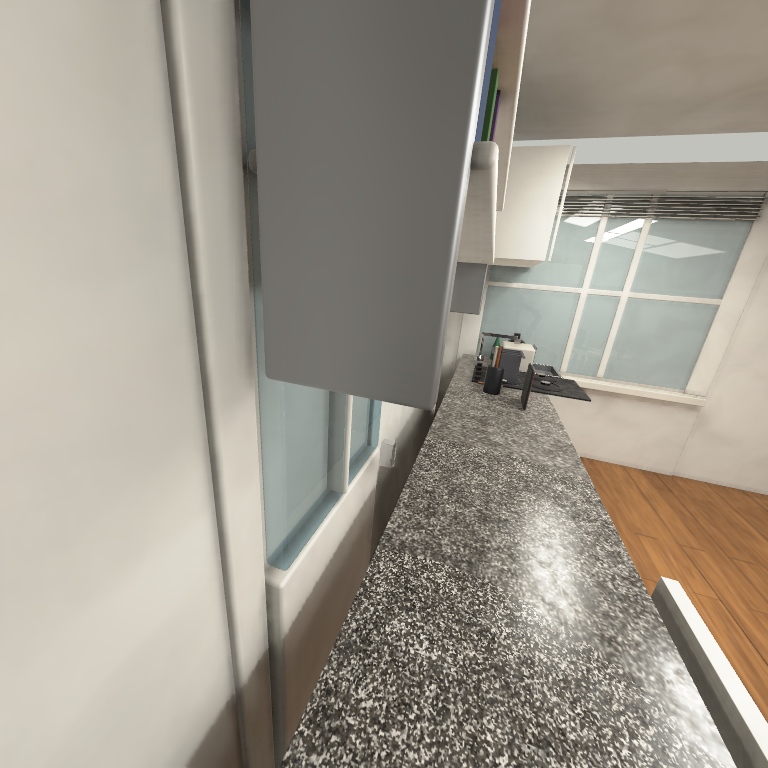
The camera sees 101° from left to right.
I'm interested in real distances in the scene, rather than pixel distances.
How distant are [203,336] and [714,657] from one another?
116.8cm

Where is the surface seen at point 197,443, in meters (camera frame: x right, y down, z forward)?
(-0.297, 0.095, 0.503)

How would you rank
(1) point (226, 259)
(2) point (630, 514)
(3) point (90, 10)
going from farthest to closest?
(2) point (630, 514)
(1) point (226, 259)
(3) point (90, 10)

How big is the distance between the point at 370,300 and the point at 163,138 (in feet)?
1.010

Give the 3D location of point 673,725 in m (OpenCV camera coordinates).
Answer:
(0.518, 0.611, 0.565)

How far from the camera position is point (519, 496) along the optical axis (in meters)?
1.154

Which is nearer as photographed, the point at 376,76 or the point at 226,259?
the point at 376,76

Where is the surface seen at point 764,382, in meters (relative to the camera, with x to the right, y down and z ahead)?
(3.301, -0.013, 2.742)

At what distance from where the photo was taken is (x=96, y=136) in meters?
0.317

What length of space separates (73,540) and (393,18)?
0.690 metres

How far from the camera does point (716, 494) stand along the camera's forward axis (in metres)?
2.918

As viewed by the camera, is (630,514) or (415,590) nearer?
(415,590)

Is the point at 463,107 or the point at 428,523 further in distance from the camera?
the point at 428,523

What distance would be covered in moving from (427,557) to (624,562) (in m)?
0.572

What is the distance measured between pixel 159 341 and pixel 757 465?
15.044 feet

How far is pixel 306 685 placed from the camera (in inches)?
39.52

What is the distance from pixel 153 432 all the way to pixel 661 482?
4055mm

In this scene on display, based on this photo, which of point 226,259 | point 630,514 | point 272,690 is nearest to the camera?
point 226,259

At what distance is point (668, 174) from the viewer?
2551 mm

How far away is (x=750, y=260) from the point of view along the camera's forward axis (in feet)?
8.338

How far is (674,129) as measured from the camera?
252.7 centimetres

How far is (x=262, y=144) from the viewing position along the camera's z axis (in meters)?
0.437

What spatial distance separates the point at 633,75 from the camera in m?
1.955
